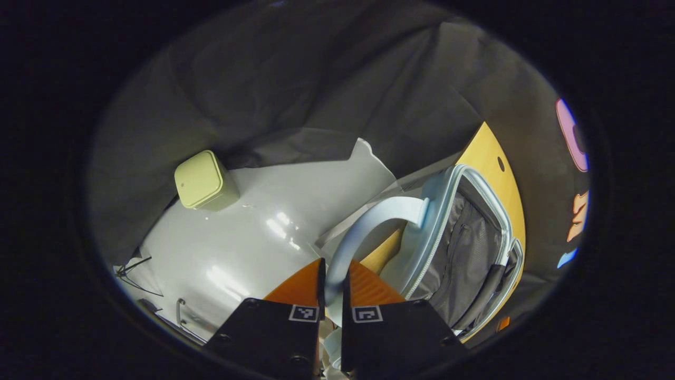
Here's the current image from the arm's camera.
So how far away from us is the spot at [269, 246] in this picture? (Unit: centimeters) A rough figure will do.
75
how far away is the spot at [353, 74] from the camera in this shot
(Unit: centimeters) A rough figure will do.
44
Looking at this photo, what's the depth of the spot at [273, 128]? (Unit: centimeters) A rough figure will do.
57
Checking: how far is the spot at [387, 114] from my camera right now? (Unit: centimeters) A rough figure will do.
74
Is the spot at [410, 166] more distant from the camera than 70 centimeters?
yes
If I'm looking through this camera, how far away is the spot at [457, 280]? (Unit: centimeters) A rough figure will do.
15
distance the spot at [353, 74] and the spot at [273, 128]
(Unit: centimeters) A rough figure will do.
37
The spot at [431, 112] from the spot at [387, 114], distance? (Unit: centimeters) A rough figure will do.
24
